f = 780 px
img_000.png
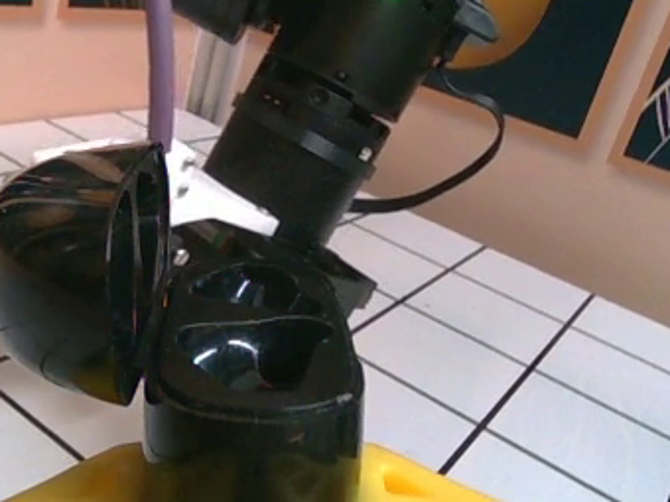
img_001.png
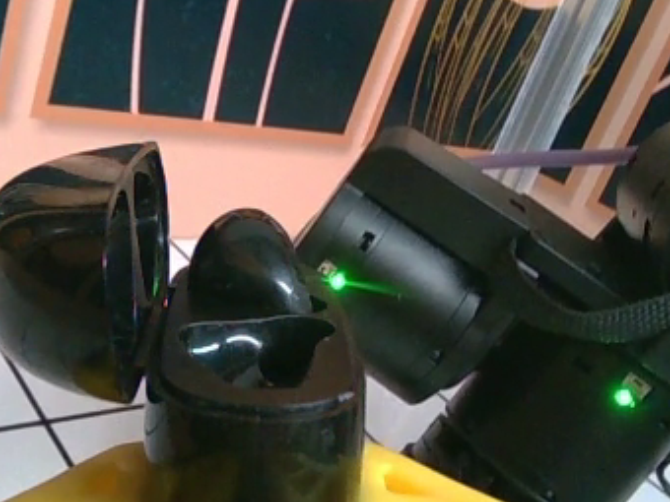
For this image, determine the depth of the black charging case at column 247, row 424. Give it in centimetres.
about 6.3 cm

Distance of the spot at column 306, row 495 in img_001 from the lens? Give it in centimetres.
about 6.6 cm

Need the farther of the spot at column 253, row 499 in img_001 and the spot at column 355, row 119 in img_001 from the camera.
the spot at column 355, row 119 in img_001

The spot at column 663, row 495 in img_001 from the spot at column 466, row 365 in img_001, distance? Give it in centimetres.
about 43.0 cm

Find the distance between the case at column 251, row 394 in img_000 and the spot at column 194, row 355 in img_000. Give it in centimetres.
about 0.9 cm

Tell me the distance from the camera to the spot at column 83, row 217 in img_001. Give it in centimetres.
about 6.8 cm

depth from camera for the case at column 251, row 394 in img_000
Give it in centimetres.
about 6.6 cm

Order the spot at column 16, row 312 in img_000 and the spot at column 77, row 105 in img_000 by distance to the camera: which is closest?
the spot at column 16, row 312 in img_000

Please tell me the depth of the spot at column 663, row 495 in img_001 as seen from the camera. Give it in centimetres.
about 59.2 cm

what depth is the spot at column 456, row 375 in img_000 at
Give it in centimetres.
about 51.6 cm

